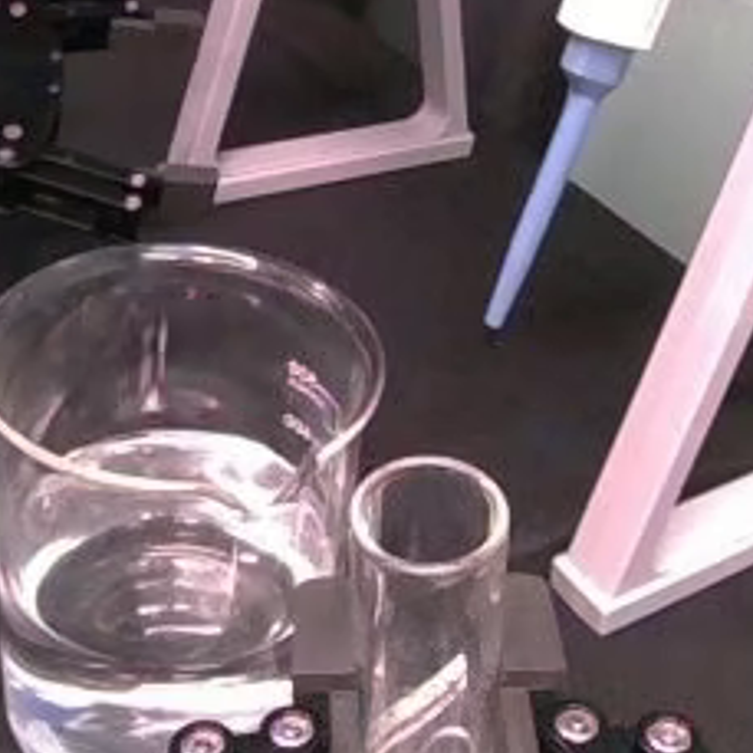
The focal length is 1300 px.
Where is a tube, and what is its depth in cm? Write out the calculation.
Location: (432, 514)
Edges: (366, 669), (498, 669)
Size in the image = 498 - 366 = 132 px
True size ≈ 1.4 cm
Distance from the camera = focal length × true size / size in the image = 1300 × 1.4 / 132 = 13.8 cm
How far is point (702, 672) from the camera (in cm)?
38.3
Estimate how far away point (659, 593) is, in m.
0.40
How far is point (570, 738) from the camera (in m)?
0.14
